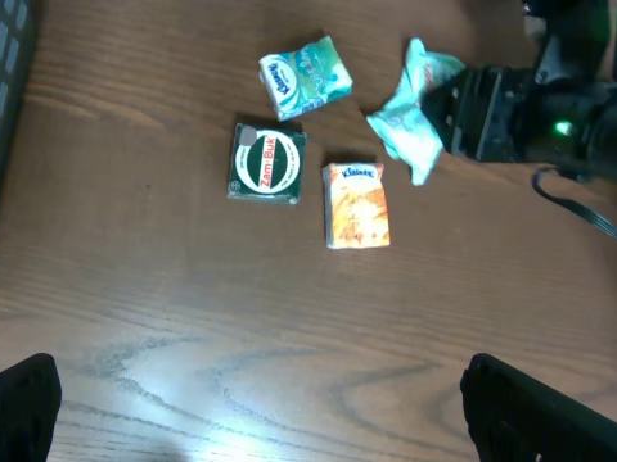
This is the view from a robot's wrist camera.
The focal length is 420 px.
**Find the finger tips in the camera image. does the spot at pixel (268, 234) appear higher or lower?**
higher

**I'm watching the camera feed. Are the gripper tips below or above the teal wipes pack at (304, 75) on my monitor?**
below

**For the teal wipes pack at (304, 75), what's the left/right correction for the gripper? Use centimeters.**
right by 4.0

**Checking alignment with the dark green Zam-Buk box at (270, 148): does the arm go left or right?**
right

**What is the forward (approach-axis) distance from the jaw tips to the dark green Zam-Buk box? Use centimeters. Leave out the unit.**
28.6

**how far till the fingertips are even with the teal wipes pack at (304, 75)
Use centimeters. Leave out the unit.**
31.0

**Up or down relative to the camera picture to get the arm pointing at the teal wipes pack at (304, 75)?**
up

